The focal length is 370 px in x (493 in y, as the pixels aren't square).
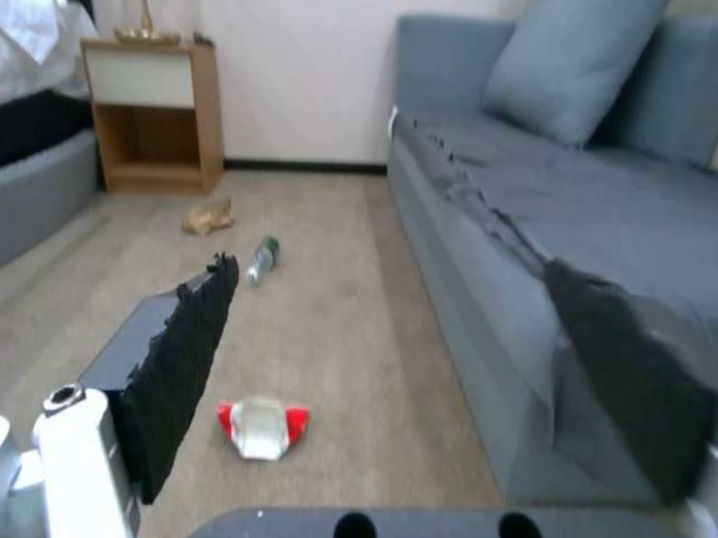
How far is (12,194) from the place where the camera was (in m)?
1.019

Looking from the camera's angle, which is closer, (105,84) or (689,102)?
(689,102)

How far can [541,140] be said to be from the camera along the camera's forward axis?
3.660 ft

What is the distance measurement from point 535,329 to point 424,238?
0.586 metres

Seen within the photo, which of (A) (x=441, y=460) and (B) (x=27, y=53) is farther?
(B) (x=27, y=53)

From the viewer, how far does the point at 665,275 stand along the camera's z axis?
48.0 cm

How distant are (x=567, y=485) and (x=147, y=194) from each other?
1.581m

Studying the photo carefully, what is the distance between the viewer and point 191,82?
1.384 m

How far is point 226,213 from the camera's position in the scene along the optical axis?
4.352 feet

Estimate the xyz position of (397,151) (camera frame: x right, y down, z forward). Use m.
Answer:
(0.144, -0.329, 1.367)

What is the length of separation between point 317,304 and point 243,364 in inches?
10.05

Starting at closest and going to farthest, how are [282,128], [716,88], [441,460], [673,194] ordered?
[441,460] → [673,194] → [716,88] → [282,128]

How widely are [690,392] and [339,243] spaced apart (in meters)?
1.228

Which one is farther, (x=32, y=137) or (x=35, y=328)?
(x=32, y=137)

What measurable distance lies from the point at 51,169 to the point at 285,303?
2.800 feet

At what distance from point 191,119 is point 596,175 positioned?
1.574 meters

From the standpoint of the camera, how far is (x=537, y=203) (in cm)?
67.2

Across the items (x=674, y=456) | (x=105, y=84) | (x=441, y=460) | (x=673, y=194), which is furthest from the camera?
(x=105, y=84)

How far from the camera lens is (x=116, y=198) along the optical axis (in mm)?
1430

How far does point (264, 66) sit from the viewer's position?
1.696 meters

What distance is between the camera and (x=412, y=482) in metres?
0.620

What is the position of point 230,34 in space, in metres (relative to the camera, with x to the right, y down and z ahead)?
(-0.581, -0.796, 1.640)

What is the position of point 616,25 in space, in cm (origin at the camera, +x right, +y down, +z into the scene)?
(73.8, -52.5, 103.8)
